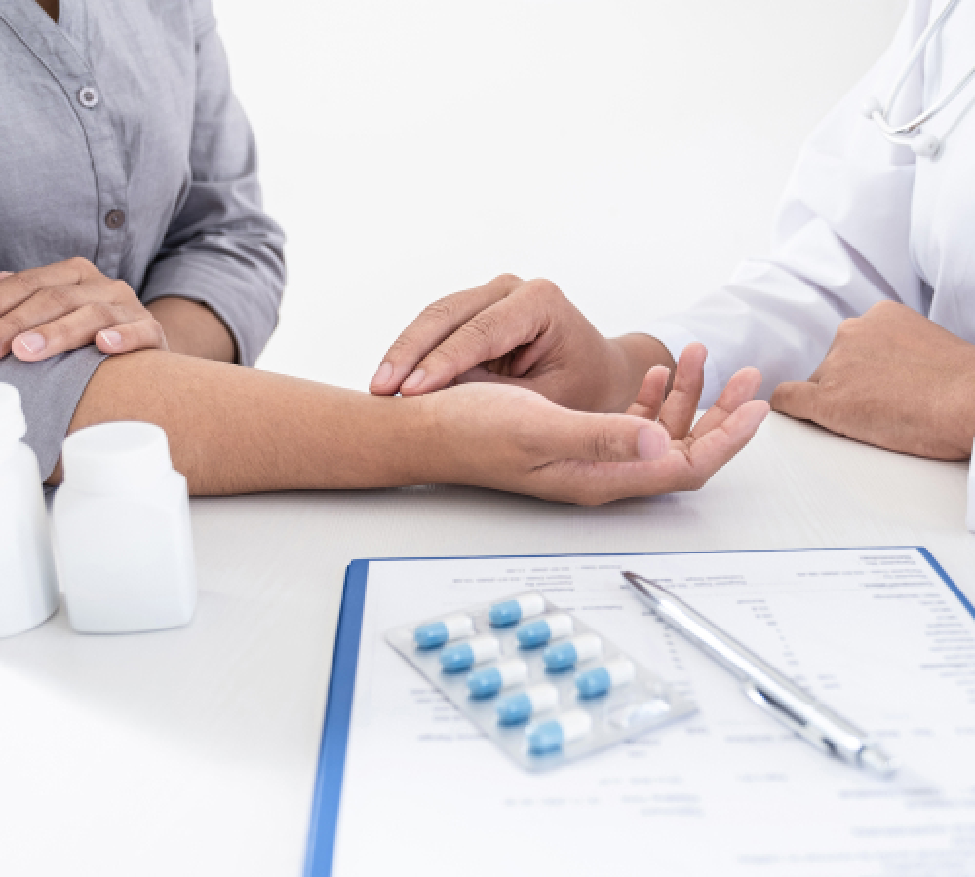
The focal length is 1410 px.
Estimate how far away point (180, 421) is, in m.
0.628
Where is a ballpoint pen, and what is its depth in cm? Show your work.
Position in the image: (767, 683)
Edge pixels: (623, 573), (888, 774)
Size in the image = sqrt((888 - 623)^2 + (774 - 573)^2) = 333 px
Real size: about 10.5 cm
Depth = focal length * real size / size in the image = 1410 * 10.5 / 333 = 44.5 cm
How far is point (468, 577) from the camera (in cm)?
53.6
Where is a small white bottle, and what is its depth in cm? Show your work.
Position in the image: (123, 533)
Edge pixels: (112, 423), (133, 632)
Size in the image = sqrt((133 - 112)^2 + (632 - 423)^2) = 210 px
Real size: about 7.1 cm
Depth = focal length * real size / size in the image = 1410 * 7.1 / 210 = 47.7 cm
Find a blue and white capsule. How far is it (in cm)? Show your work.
Position in the image: (558, 731)
Edge pixels: (529, 743), (591, 718)
Size in the image = sqrt((591 - 529)^2 + (743 - 718)^2) = 67 px
Real size: about 2.0 cm
Depth = focal length * real size / size in the image = 1410 * 2.0 / 67 = 42.1 cm
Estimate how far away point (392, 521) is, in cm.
60.1
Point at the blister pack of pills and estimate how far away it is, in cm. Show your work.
Position in the image: (539, 679)
Edge pixels: (390, 632), (687, 714)
Size in the image = sqrt((687 - 390)^2 + (714 - 632)^2) = 308 px
Real size: about 9.9 cm
Depth = focal length * real size / size in the image = 1410 * 9.9 / 308 = 45.3 cm
